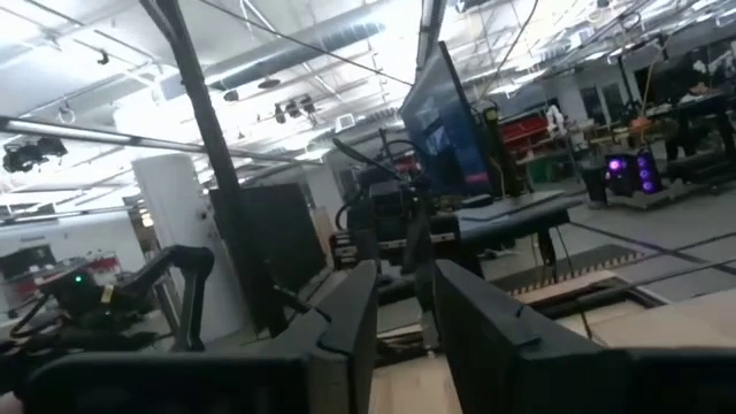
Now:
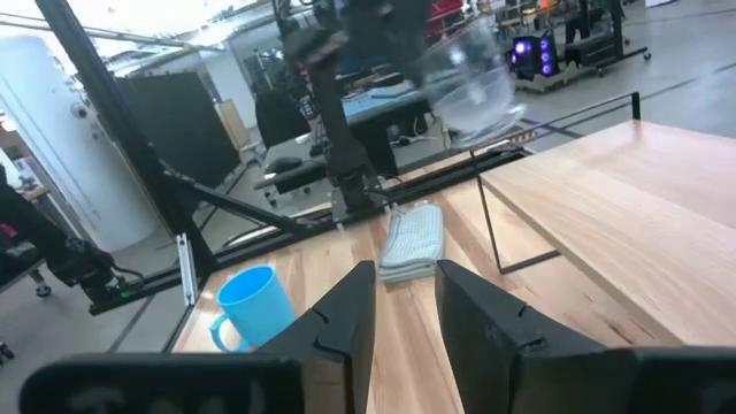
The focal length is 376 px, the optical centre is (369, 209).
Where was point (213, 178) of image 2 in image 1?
[299, 279]
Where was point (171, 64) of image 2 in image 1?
[278, 176]
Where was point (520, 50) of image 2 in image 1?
[614, 166]
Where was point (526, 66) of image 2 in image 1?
[622, 182]
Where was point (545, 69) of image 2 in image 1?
[646, 186]
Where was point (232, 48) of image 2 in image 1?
[330, 163]
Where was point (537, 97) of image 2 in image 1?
[639, 214]
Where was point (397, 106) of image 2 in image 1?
[488, 230]
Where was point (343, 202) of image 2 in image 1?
[434, 329]
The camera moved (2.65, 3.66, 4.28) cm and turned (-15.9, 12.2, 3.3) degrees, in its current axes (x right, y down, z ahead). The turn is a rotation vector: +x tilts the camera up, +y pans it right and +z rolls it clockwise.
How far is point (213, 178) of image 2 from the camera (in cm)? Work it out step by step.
Match in image 1: (299, 279)
Lens distortion: small
Corrected for the turn = (299, 279) rotated by (15.9, -12.2, -3.3) degrees = (214, 181)
Disparity in y = 181 − 178 = 3 px, too small to triangulate
Estimated depth ≈ 438.6 cm
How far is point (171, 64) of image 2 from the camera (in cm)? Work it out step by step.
Match in image 1: (278, 176)
Lens distortion: small
Corrected for the turn = (278, 176) rotated by (15.9, -12.2, -3.3) degrees = (172, 66)
Disparity in y = 66 − 64 = 2 px, too small to triangulate
Estimated depth ≈ 451.1 cm
